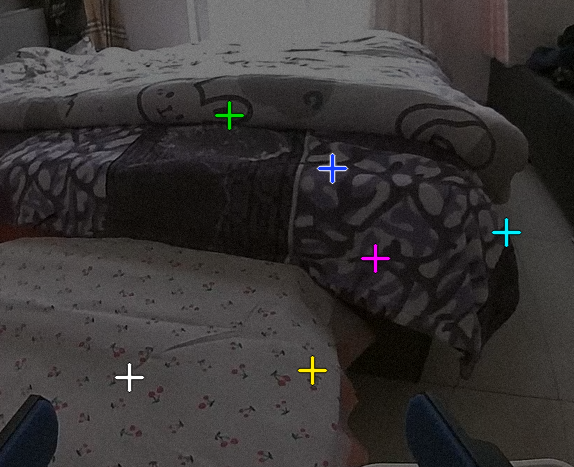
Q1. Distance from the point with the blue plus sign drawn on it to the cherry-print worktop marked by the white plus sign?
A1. 34.0 centimetres

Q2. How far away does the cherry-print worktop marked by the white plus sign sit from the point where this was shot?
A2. 34.8 centimetres

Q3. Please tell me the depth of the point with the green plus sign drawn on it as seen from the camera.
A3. 65.9 centimetres

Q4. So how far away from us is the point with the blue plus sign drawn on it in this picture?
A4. 53.6 centimetres

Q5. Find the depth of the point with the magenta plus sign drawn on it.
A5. 50.4 centimetres

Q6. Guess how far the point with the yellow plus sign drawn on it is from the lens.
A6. 36.1 centimetres

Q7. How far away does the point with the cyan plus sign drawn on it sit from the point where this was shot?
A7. 52.6 centimetres

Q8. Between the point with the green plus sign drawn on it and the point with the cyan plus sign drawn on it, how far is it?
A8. 43.9 centimetres

